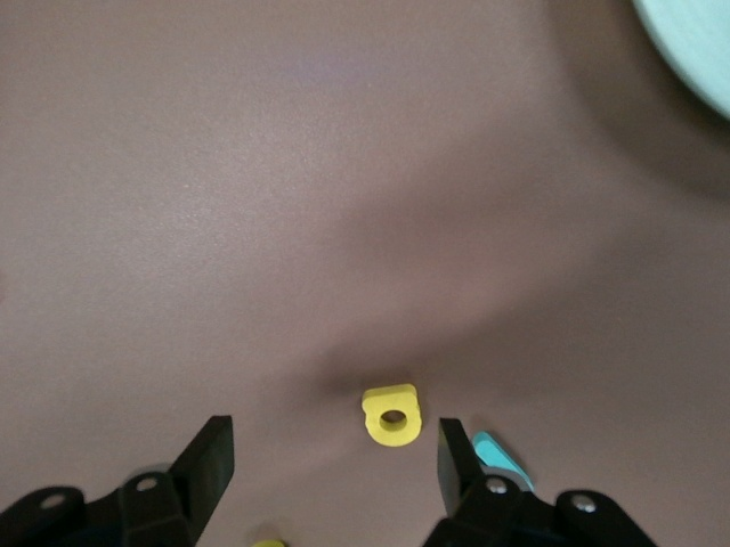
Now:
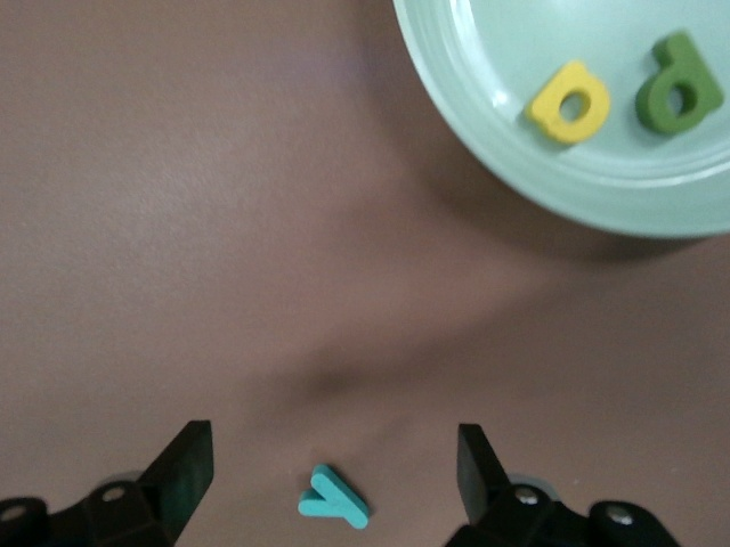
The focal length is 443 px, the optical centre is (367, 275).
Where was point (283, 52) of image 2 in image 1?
[463, 0]
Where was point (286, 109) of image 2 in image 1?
[464, 59]
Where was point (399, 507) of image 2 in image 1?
[562, 477]
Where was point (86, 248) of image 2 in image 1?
[248, 210]
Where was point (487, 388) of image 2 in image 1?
[663, 348]
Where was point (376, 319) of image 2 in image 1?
[549, 277]
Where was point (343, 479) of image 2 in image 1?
[504, 447]
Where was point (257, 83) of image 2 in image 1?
[434, 33]
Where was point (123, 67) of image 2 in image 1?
[296, 22]
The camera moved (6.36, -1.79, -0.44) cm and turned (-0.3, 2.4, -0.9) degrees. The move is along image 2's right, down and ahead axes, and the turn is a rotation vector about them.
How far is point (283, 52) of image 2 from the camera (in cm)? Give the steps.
Match in image 1: (463, 0)
Lens distortion: small
Corrected for the turn = (463, 0) rotated by (0.3, -2.4, 0.9) degrees = (448, 0)
Parallax in x = 448 - 283 = 165 px
Pixels from centre = 448 - 367 = 81 px
Depth = (focal length * move right - pixels from centre * move ahead) / parallax = (443 * 6.36 - 81 * (-0.44)) / 165 = (2817.48 - (-35.64)) / 165 = 2853.12 / 165 = 17.3 cm
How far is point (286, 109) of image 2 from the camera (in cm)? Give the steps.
Match in image 1: (464, 59)
Lens distortion: small
Corrected for the turn = (464, 59) rotated by (0.3, -2.4, 0.9) degrees = (448, 59)
Parallax in x = 448 - 286 = 162 px
Pixels from centre = 448 - 367 = 81 px
Depth = (focal length * move right - pixels from centre * move ahead) / parallax = (443 * 6.36 - 81 * (-0.44)) / 162 = (2817.48 - (-35.64)) / 162 = 2853.12 / 162 = 17.6 cm
